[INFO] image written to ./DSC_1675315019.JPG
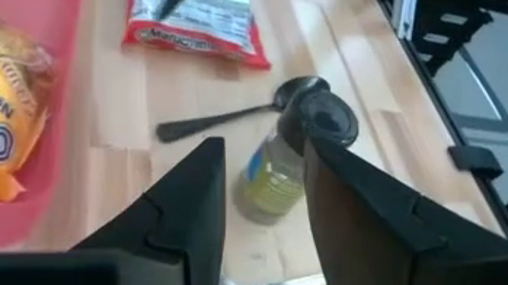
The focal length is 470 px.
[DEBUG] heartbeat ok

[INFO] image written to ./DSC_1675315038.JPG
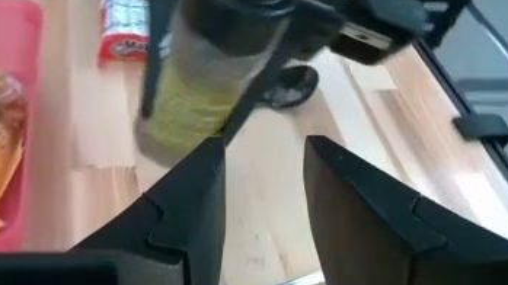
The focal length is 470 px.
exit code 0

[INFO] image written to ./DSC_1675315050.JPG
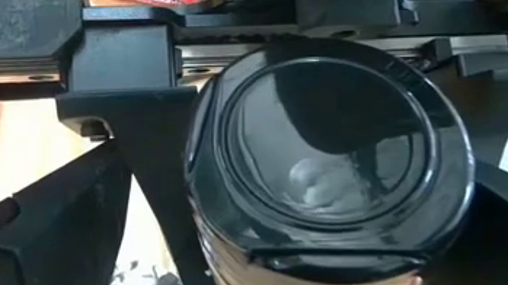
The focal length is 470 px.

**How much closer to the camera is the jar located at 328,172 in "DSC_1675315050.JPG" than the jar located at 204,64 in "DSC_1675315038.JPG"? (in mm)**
112 mm.

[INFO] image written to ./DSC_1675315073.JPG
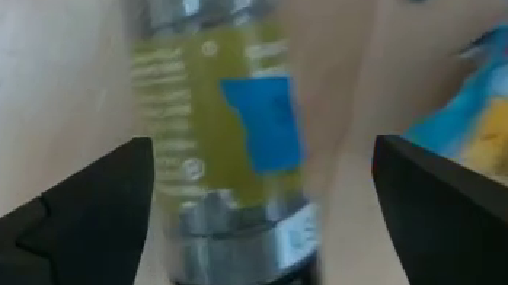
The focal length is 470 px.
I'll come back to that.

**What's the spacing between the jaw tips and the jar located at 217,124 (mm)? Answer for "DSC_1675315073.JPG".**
16 mm.

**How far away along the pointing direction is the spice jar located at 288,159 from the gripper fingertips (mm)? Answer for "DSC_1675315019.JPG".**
158 mm.

